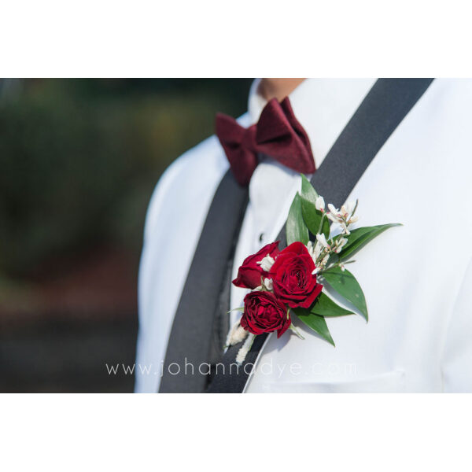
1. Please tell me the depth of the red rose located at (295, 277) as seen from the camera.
about 55 centimeters
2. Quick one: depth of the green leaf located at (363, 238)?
about 55 centimeters
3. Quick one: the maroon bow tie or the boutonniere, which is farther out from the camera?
the maroon bow tie
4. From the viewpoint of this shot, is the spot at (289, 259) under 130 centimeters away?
yes
